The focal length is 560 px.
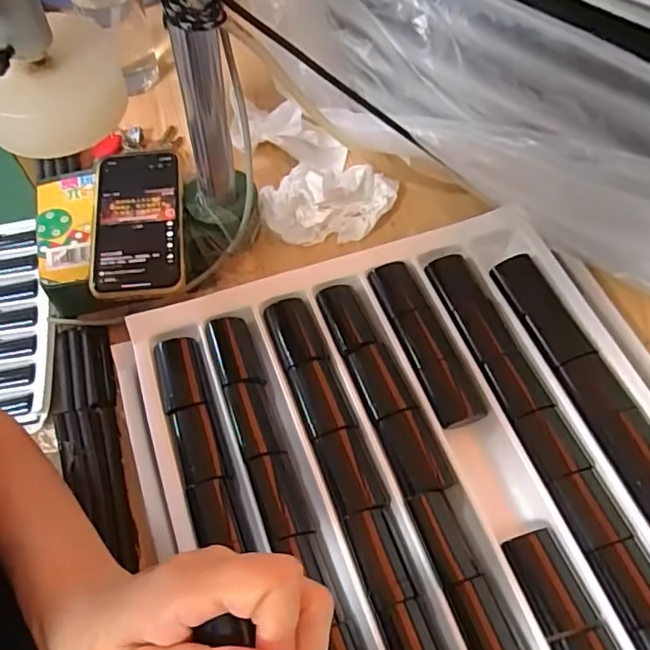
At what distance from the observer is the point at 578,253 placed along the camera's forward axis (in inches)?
17.34

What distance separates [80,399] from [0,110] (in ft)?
0.707

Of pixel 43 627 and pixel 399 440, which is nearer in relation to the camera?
pixel 43 627

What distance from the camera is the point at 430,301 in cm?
45.0

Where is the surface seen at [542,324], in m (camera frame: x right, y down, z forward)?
(0.159, 0.002, 0.442)

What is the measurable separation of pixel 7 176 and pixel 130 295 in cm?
155.1

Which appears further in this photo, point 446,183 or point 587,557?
point 446,183

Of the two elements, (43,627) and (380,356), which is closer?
(43,627)

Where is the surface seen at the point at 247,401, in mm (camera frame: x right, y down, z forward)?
(-57, 56, 401)

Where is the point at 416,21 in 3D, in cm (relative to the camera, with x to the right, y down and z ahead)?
(6.6, -22.8, 46.7)

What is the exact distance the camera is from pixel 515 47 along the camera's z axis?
42.9 centimetres

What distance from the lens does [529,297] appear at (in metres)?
0.457

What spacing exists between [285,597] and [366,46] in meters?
0.478

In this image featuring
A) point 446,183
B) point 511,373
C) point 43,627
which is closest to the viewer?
point 43,627

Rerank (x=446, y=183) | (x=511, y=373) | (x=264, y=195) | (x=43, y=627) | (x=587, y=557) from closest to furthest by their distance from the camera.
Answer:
(x=43, y=627) < (x=587, y=557) < (x=511, y=373) < (x=264, y=195) < (x=446, y=183)

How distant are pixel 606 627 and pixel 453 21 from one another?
1.373 feet

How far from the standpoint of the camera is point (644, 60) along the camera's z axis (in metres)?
0.393

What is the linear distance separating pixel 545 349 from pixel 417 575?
0.625 feet

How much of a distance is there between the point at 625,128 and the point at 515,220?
0.327 feet

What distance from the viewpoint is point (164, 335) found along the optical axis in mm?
428

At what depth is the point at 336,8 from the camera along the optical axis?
1.690 feet

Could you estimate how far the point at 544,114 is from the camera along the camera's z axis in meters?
0.432

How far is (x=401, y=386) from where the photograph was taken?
0.411m
